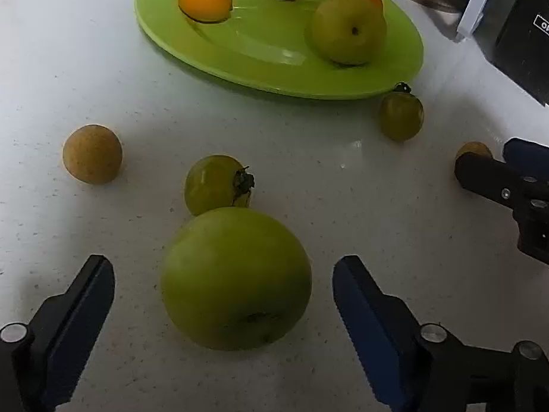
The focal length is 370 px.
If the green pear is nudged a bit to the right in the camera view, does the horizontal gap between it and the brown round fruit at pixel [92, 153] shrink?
no
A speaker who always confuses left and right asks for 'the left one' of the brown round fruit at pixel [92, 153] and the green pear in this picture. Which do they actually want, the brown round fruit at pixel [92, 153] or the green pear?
the green pear
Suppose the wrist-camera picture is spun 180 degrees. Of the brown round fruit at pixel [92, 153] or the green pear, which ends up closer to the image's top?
the brown round fruit
